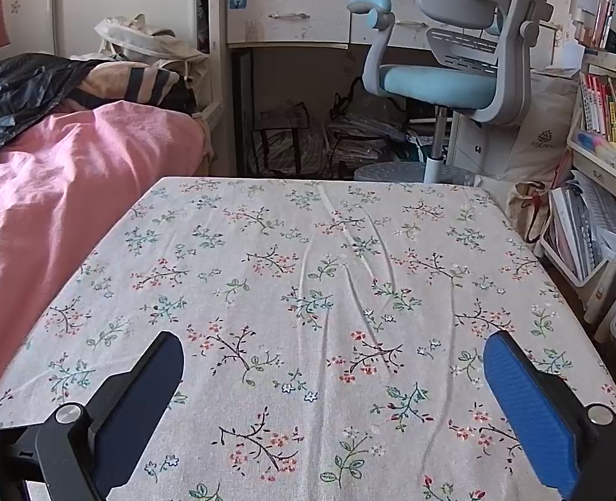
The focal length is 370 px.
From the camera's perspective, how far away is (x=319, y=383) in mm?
256

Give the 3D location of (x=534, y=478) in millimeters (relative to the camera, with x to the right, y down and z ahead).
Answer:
(139, 147, 172)

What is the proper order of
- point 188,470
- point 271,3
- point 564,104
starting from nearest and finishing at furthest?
point 188,470, point 564,104, point 271,3

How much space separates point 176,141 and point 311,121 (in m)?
1.021

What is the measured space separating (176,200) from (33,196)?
0.201 m

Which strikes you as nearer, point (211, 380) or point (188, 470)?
point (188, 470)

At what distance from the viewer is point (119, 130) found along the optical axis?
1.909 feet

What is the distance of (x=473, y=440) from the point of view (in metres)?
0.205

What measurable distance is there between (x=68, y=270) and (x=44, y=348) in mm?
115

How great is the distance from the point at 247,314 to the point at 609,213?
3.225 feet

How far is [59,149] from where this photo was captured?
50.6 cm

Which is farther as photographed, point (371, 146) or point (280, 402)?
point (371, 146)

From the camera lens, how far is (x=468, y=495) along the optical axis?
0.173 m

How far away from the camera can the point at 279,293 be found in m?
0.339

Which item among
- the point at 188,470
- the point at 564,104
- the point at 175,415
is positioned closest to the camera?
the point at 188,470

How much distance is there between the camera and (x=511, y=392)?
8.9 centimetres

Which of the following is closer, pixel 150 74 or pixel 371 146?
pixel 150 74

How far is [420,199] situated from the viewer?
491mm

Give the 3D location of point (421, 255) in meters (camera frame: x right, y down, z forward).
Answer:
(0.121, 0.006, 0.388)

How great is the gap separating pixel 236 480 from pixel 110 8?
1386 mm

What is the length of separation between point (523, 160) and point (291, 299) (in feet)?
3.019

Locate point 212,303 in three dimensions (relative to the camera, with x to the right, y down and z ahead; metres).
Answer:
(-0.086, 0.047, 0.326)

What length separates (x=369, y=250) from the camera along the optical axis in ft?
1.298
